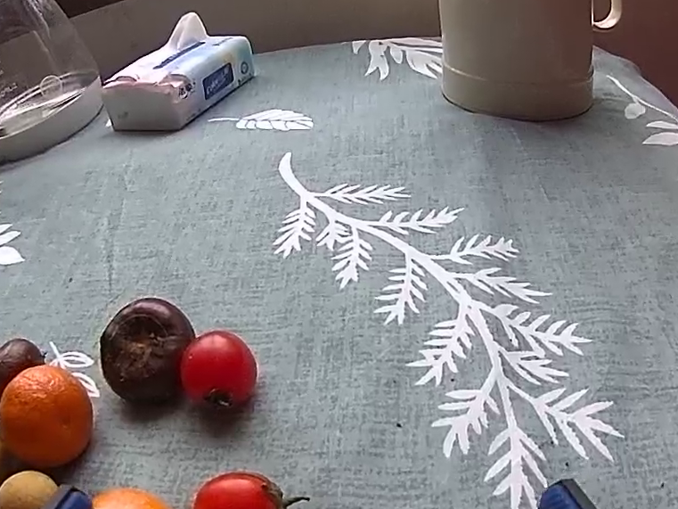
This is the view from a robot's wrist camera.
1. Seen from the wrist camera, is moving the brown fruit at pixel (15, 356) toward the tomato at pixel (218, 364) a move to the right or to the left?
right
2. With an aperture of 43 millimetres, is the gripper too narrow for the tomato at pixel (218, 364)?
no
